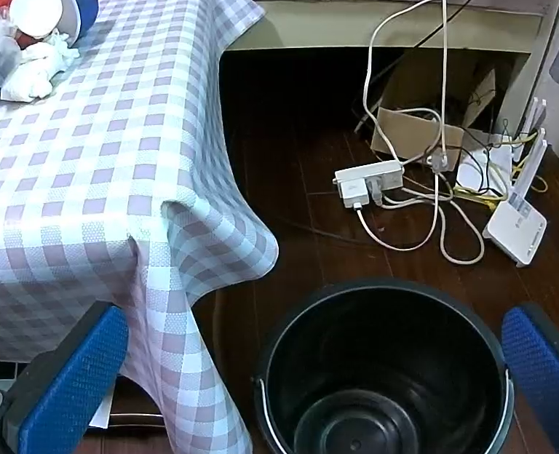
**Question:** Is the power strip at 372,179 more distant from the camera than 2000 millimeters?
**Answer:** no

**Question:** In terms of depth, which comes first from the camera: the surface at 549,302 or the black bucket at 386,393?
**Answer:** the black bucket at 386,393

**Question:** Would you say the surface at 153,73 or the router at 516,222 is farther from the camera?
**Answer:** the router at 516,222

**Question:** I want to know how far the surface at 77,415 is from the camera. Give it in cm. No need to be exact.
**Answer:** 9 centimeters

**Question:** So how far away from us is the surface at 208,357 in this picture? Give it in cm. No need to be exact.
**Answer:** 30 centimeters

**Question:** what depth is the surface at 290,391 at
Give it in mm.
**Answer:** 511 millimeters

